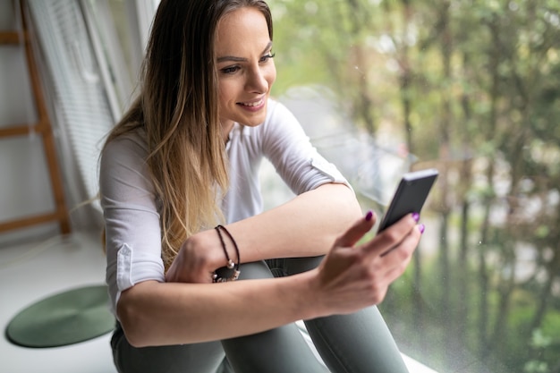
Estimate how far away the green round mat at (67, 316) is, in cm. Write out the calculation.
Endpoints: (5, 333), (110, 307)
Real span ≈ 34.7 cm
Apparent span = sqrt((110 - 5)^2 + (333 - 307)^2) = 108 px
Focal length ≈ 570 px
Distance from the camera = focal length * real span / apparent span = 570 * 34.7 / 108 = 183.1 cm
